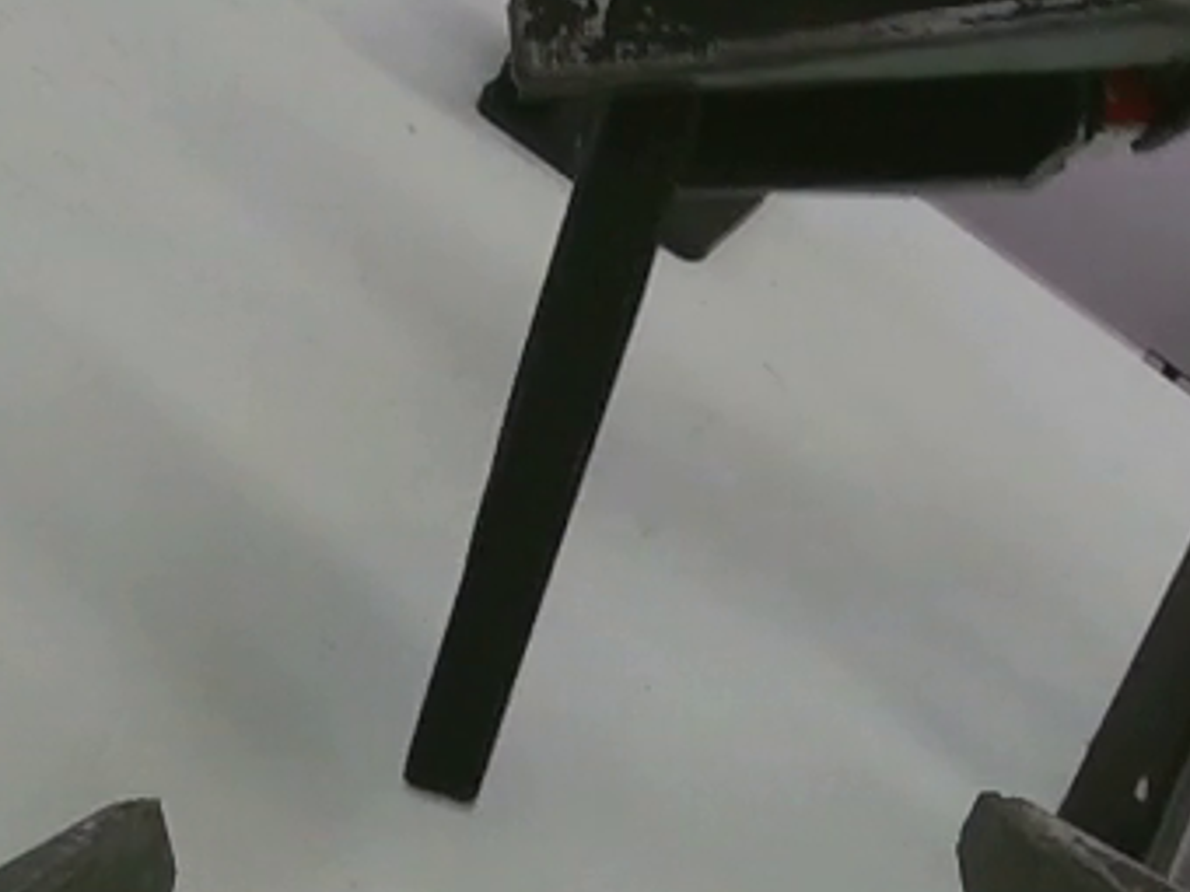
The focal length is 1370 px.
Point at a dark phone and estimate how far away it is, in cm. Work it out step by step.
Position in the image: (533, 449)
Endpoints: (435, 795), (652, 101)
Span in pixels = sqrt((652 - 435)**2 + (795 - 101)**2) = 727 px
True span ~ 10.2 cm
Distance = focal length * true span / span in pixels = 1370 * 10.2 / 727 = 19.2 cm
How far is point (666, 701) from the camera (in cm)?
42.0
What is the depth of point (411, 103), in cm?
53.9
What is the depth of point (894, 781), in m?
0.432
